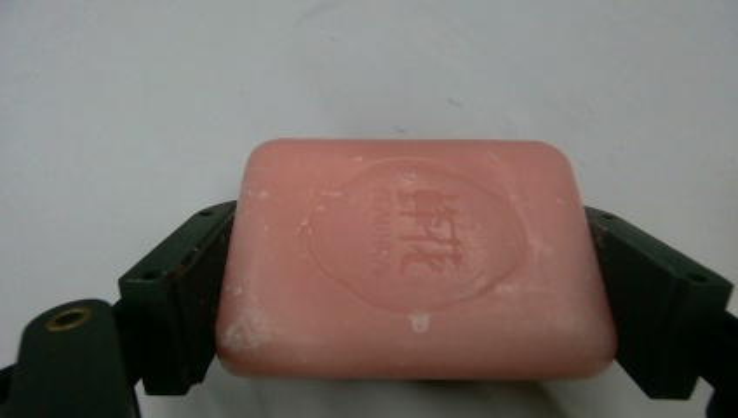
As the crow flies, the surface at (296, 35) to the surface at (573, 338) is 13.6 cm.
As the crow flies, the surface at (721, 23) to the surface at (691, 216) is 9.6 cm.
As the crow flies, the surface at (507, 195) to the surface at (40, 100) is 15.6 cm.
